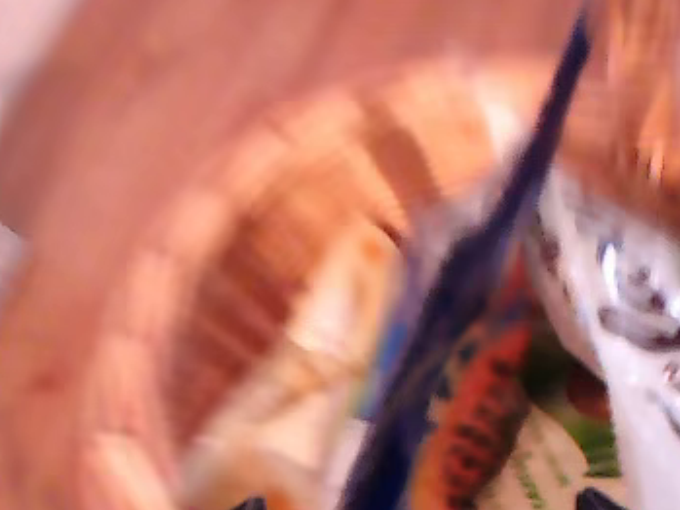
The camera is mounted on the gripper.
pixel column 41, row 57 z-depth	23.9 inches
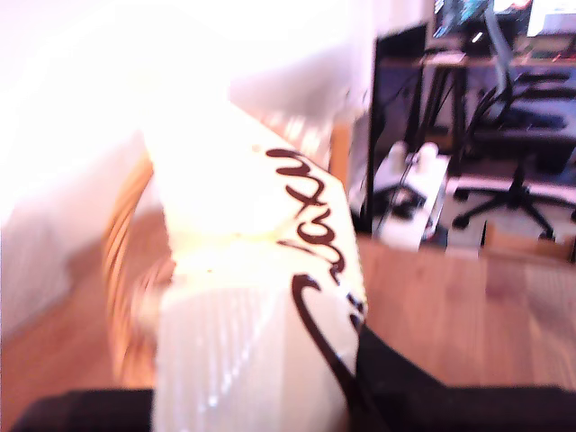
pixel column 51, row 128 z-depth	22.8 inches
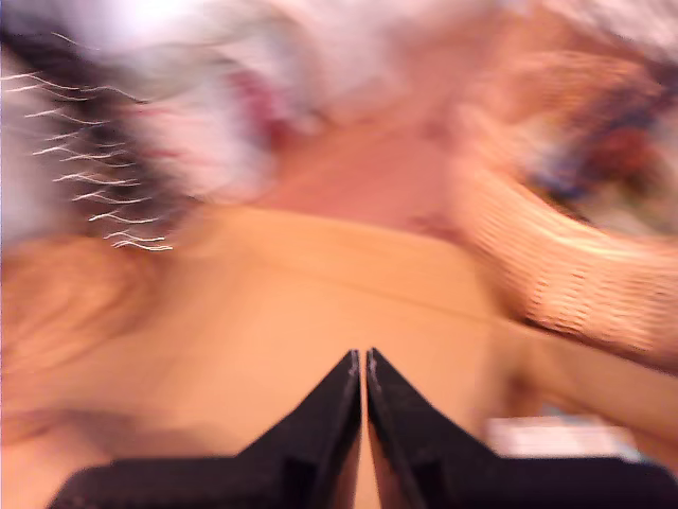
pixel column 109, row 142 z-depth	18.1 inches
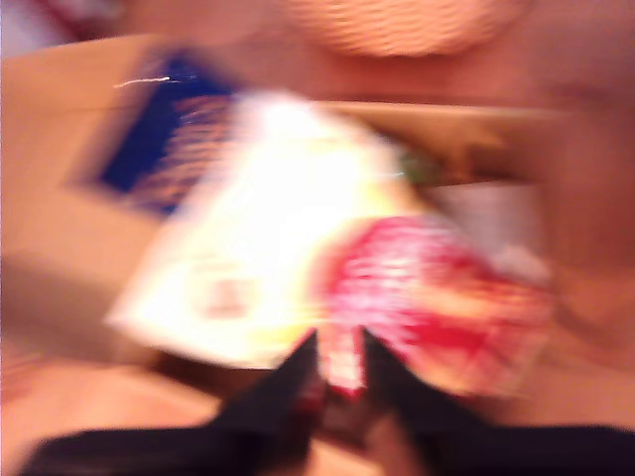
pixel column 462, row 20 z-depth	12.1 inches
